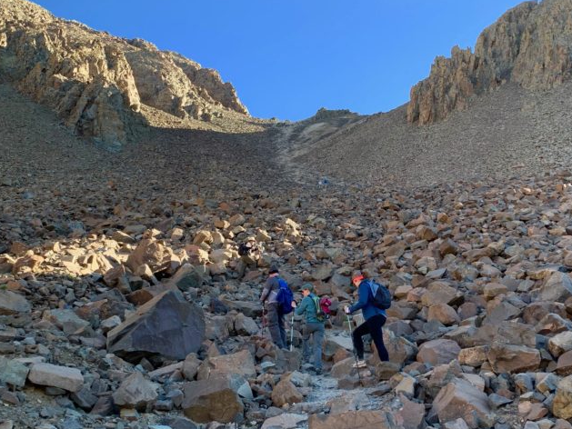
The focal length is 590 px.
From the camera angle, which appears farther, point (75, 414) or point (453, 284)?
point (453, 284)

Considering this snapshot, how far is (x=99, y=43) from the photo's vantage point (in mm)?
40352

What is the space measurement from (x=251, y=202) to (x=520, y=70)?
25.1m

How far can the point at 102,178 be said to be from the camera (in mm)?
26077

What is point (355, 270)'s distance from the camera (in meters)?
13.4

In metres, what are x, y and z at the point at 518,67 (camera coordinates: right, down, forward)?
(15.05, -9.50, 37.92)

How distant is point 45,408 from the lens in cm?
589

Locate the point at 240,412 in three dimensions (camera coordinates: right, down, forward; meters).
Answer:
(-0.53, 2.28, 6.77)

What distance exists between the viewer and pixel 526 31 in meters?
39.5

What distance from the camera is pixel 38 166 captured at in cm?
2624

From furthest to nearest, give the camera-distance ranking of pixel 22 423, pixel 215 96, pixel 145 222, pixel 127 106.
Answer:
pixel 215 96, pixel 127 106, pixel 145 222, pixel 22 423

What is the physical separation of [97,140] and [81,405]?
93.7 ft

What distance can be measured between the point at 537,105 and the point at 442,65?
896 cm

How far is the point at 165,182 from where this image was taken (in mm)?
26869

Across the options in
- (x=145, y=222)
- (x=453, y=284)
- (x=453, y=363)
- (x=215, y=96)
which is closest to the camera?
(x=453, y=363)

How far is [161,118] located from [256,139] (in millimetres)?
7449

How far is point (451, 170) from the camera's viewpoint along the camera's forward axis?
26.9 metres

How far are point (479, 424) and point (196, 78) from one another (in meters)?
60.8

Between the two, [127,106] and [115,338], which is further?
[127,106]

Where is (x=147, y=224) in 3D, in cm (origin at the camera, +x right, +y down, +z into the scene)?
(-395, 30, 1676)

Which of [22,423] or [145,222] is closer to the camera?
[22,423]

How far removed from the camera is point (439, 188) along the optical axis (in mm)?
22596

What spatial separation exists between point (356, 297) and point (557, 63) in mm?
29790
